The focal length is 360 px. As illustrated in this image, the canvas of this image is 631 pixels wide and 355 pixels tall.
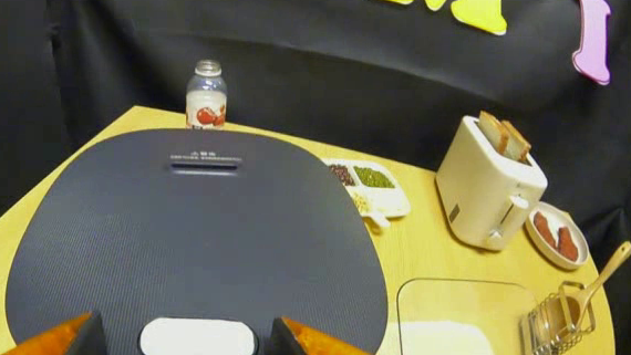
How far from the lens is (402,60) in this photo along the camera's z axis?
2.271 ft

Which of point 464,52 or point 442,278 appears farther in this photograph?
point 464,52

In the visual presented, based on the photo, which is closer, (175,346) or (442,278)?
(175,346)

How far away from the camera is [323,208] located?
0.783 ft

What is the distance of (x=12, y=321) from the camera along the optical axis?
0.109 meters

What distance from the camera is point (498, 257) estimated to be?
52.7 centimetres

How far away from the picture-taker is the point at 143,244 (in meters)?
0.173

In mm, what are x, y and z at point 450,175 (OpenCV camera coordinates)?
(241, -6, 595)

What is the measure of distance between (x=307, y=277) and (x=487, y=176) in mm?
392

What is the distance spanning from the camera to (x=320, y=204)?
241 millimetres

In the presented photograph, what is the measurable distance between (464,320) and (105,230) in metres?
0.416

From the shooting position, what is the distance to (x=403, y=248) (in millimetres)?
479

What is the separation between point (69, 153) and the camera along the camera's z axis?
78.6cm

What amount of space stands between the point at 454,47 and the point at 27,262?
2.626 ft

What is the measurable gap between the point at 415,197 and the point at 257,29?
470 mm

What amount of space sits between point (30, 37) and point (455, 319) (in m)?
0.988

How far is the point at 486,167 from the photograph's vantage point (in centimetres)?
47.7

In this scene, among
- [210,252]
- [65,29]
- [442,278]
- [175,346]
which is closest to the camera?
[175,346]

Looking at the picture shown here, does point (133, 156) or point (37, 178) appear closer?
point (133, 156)

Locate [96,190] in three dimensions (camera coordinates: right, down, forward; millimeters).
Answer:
(-138, 9, 194)

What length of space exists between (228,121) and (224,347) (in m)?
0.664

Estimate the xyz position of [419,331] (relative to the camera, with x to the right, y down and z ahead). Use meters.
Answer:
(0.131, 0.189, 0.358)

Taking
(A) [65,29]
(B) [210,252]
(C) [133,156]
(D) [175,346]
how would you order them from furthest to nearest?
(A) [65,29] > (C) [133,156] > (B) [210,252] > (D) [175,346]
